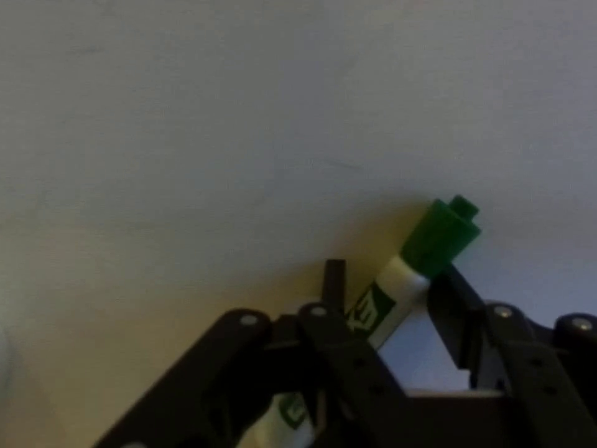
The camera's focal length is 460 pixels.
**Question:** Quick one: depth of pixel x=106, y=268?
**Answer:** 16.8 cm

**Question:** What's the 3D distance the green-capped marker located at x=385, y=304 to pixel x=520, y=178?
**Answer:** 6.5 cm

**Question:** How much distance separates the camera from the green-capped marker located at x=385, y=304?
**Answer:** 15.8 cm

**Question:** Give the depth of pixel x=394, y=107 relative to the camera.
**Answer:** 14.9 cm

**Question:** What is the distance between the camera and pixel x=120, y=210?
**Answer:** 16.0 cm

**Question:** Estimate how far from the lens pixel x=477, y=35 is.
**Answer:** 14.2 cm

**Question:** What is the Euclidean distance between pixel x=394, y=107 and pixel x=477, y=35?
**Answer:** 3.3 cm

**Question:** Give me the depth of pixel x=535, y=133.
**Answer:** 15.3 cm

